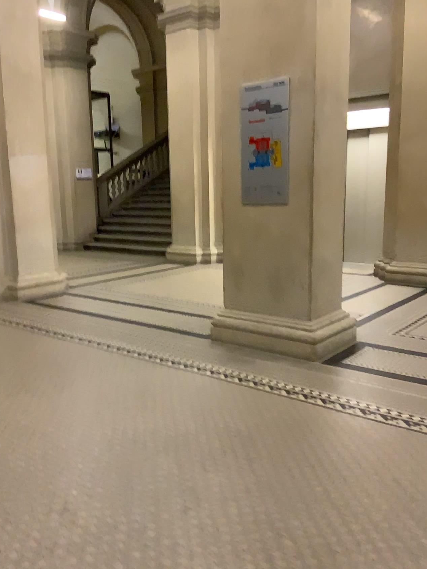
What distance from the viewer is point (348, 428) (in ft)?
9.67

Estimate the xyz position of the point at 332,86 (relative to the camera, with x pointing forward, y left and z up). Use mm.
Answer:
(4009, -893, 1483)

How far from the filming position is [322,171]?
4064mm

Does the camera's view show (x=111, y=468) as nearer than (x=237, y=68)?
Yes

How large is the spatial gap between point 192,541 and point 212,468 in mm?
543

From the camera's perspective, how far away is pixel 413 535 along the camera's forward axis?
6.68 feet

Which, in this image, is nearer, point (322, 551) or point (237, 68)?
point (322, 551)

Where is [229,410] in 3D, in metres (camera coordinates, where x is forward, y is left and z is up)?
(3.22, -0.10, -0.76)

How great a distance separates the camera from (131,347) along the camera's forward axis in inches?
178

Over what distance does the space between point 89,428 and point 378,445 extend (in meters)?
1.56

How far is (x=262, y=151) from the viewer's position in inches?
163

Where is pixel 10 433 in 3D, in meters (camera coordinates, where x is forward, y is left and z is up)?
(2.98, 1.13, -0.83)

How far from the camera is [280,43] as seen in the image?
3.90 metres

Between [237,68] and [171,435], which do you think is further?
[237,68]

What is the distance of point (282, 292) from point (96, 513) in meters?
2.42

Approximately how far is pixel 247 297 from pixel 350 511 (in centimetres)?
240

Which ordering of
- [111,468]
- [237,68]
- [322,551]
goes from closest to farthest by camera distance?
[322,551], [111,468], [237,68]

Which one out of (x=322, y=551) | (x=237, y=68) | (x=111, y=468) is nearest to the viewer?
(x=322, y=551)

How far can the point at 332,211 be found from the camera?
4126mm

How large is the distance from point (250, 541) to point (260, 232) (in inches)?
104

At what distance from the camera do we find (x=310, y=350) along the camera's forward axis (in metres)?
4.16

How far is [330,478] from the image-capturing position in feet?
8.02

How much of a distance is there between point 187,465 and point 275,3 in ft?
10.6
